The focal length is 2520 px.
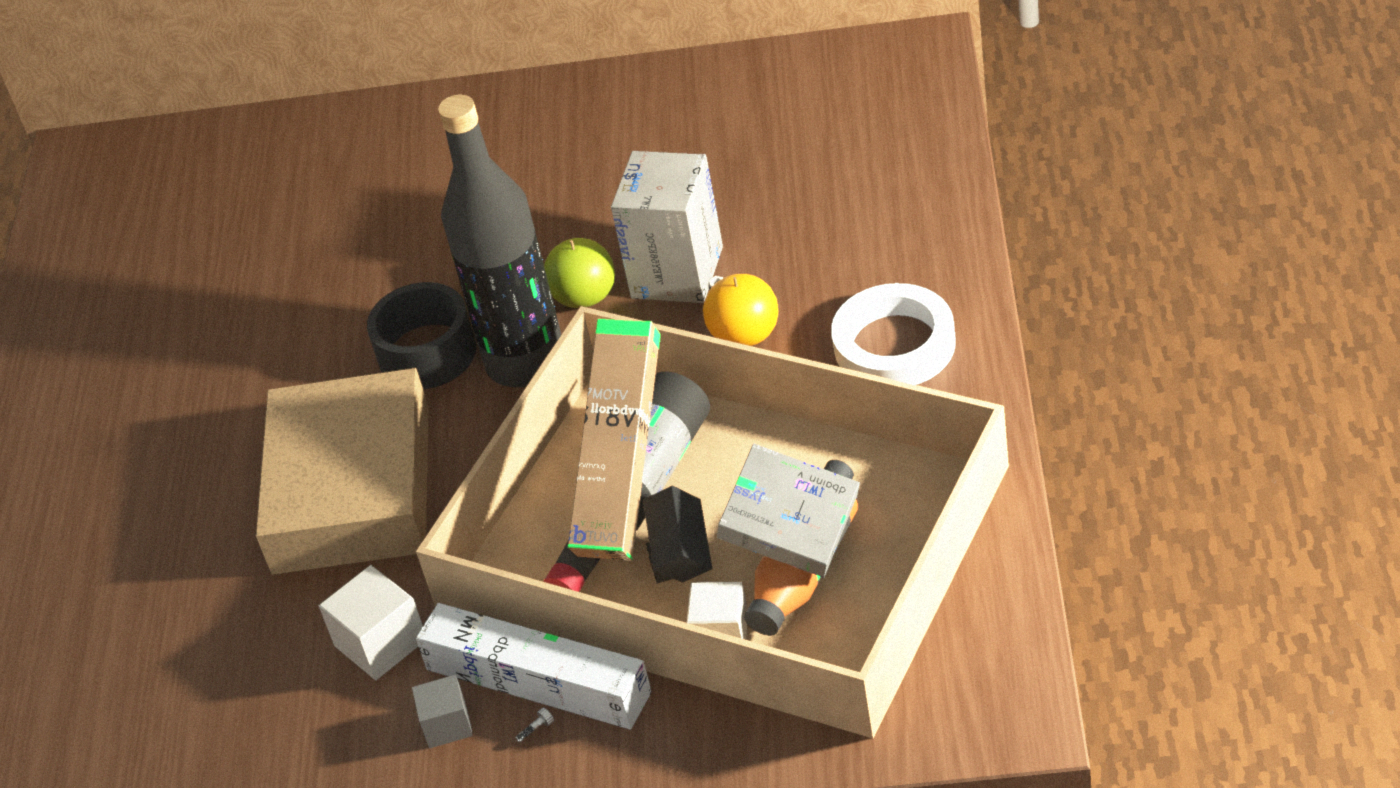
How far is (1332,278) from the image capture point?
10.785 ft

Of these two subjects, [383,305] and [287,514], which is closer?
[287,514]

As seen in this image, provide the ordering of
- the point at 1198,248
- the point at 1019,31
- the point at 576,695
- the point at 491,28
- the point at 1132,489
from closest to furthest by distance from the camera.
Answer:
1. the point at 576,695
2. the point at 491,28
3. the point at 1132,489
4. the point at 1198,248
5. the point at 1019,31

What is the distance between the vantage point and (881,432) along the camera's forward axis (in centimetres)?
217.5

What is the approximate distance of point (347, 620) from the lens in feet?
6.73

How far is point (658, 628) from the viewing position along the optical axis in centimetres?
198.9

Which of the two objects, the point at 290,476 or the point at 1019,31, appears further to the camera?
the point at 1019,31

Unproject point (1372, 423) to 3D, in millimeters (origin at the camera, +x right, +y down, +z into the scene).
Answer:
(830, 36, 3106)

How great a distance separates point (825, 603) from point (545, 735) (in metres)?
0.25

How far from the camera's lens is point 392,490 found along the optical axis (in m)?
2.15

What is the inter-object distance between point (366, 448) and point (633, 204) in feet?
1.07

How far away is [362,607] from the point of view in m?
2.06

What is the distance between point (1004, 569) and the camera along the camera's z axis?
6.772 feet

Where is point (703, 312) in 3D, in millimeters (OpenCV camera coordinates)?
(3, -74, 2271)

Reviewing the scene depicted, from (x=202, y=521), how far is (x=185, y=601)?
0.09 m

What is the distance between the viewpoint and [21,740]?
208.6 cm

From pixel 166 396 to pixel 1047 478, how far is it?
121.1 centimetres
